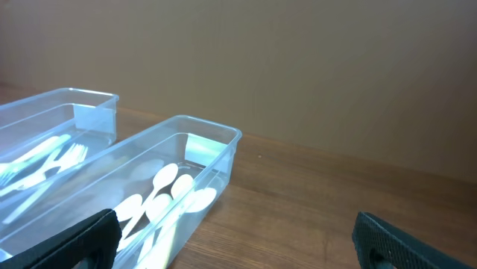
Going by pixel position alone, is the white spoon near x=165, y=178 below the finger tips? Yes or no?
No.
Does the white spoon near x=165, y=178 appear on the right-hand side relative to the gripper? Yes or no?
No.
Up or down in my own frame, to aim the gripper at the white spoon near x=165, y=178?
Down.
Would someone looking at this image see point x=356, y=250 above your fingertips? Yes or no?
No.
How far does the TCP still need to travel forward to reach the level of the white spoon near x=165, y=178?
About 26.3 centimetres.
